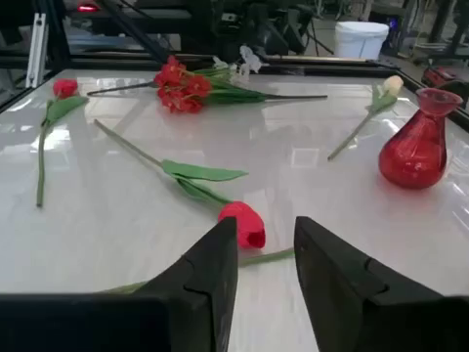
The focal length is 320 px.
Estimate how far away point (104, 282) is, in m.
0.244
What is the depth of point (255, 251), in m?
0.277
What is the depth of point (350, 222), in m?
0.314
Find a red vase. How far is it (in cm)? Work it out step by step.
Location: (412, 155)
Opposite edges: (405, 187), (430, 88)
Span in the image = √((430 − 405)² + (187 − 88)²) = 102 px
Real span ≈ 11.0 cm
Depth = focal length × real span / span in the image = 320 × 11.0 / 102 = 34.5 cm
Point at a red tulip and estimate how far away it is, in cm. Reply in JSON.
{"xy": [251, 235], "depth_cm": 27.0}
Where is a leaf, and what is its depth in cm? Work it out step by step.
Location: (195, 172)
Opposite edges: (162, 167), (235, 177)
Span in the image = √((235 − 162)² + (177 − 167)²) = 74 px
Real span ≈ 8.1 cm
Depth = focal length × real span / span in the image = 320 × 8.1 / 74 = 35.0 cm
